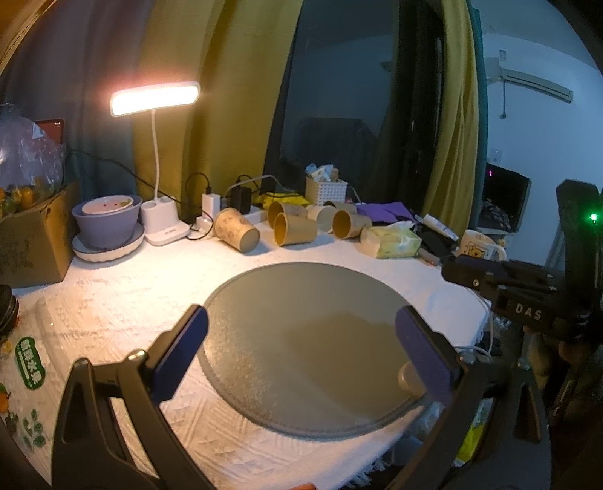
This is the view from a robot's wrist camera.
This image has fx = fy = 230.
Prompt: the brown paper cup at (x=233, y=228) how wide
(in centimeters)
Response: ~6 cm

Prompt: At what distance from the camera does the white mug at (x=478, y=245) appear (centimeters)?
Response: ~45 cm

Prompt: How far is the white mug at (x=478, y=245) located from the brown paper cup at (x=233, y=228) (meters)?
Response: ~0.57 m

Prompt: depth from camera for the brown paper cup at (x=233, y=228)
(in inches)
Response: ~17 in

